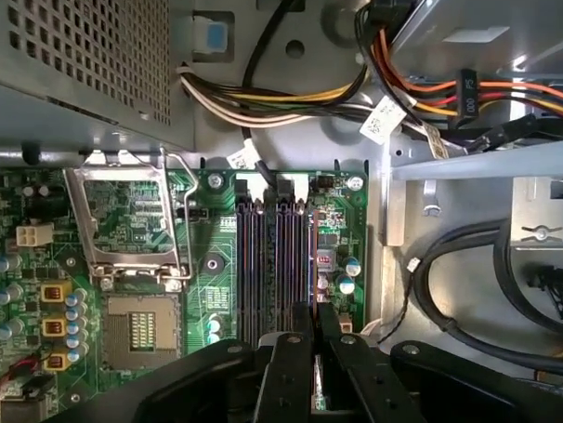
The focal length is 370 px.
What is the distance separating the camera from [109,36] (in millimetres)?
103

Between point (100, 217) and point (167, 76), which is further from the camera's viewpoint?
point (100, 217)

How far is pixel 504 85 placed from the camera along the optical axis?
16.8cm

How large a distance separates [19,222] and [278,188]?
0.452ft

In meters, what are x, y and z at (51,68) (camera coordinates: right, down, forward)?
(-0.048, -0.030, 0.077)

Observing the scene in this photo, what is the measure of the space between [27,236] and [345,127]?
17.0 centimetres

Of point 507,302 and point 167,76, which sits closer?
point 167,76

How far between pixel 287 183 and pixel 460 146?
83 mm

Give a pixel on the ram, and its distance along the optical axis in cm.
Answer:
(313,257), 18.8 cm

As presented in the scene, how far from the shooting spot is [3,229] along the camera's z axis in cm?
19.3

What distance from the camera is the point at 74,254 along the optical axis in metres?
0.194

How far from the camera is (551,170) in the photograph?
0.076 m

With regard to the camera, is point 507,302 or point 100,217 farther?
point 507,302

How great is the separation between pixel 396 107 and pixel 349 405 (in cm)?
12.2

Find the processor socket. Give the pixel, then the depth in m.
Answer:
(130,219), 0.192 m

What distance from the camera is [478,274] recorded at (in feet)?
0.688

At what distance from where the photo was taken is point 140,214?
19.2 centimetres

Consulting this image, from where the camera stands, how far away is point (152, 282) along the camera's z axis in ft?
0.634

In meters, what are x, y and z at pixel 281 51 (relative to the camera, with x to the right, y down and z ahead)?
(0.000, -0.085, 0.195)
